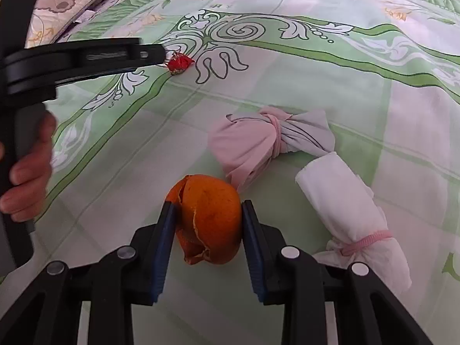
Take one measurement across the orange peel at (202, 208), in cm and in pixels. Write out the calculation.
True size ≈ 4.5 cm
Endpoints: (202, 174), (204, 261)
Size in the image = sqrt((204 - 202)^2 + (261 - 174)^2) = 87 px
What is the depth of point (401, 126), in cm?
13.9
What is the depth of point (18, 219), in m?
0.115
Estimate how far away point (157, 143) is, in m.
0.205
